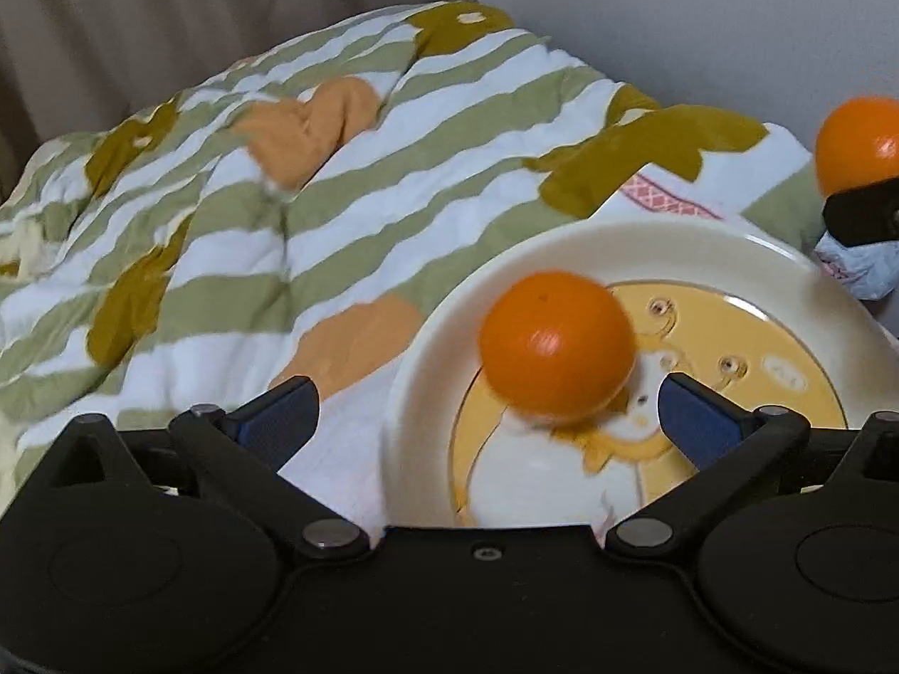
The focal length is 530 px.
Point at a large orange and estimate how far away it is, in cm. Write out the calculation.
Pixel: (558, 340)
Edge pixels: (503, 293), (610, 400)
Apparent size = sqrt((610 - 503)^2 + (400 - 293)^2) = 151 px
Actual size ≈ 5.5 cm
Depth = focal length * actual size / apparent size = 530 * 5.5 / 151 = 19.3 cm
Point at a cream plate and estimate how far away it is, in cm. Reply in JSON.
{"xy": [724, 304], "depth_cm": 22.4}
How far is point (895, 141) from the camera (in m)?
0.13
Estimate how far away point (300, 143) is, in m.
0.68
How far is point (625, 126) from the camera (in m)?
0.49
